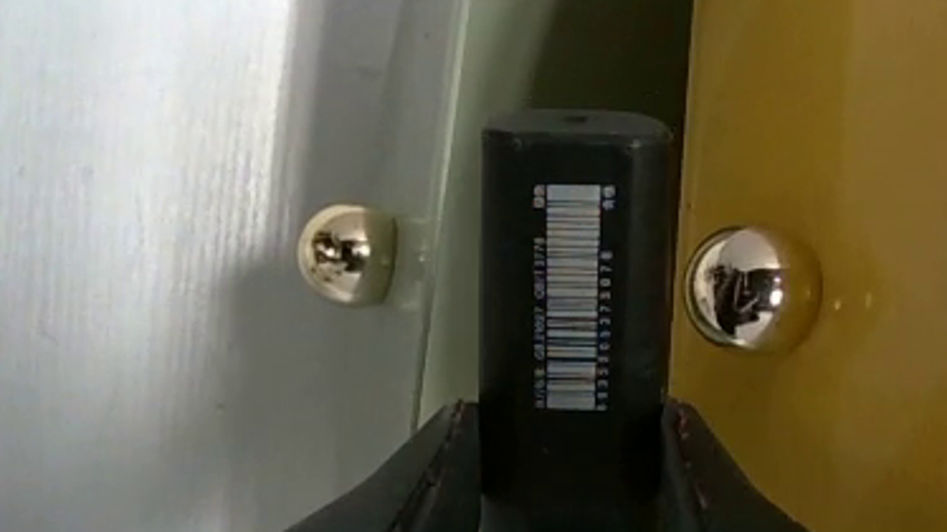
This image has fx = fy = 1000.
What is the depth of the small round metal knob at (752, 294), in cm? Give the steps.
Real size ≈ 1.9 cm
Opposite edges: (752, 229), (752, 348)
Apparent size = 348 − 229 = 119 px
Depth = focal length × real size / apparent size = 1000 × 1.9 / 119 = 16.0 cm
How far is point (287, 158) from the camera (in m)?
0.267
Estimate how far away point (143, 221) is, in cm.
25.1
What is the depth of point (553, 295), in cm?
12.6
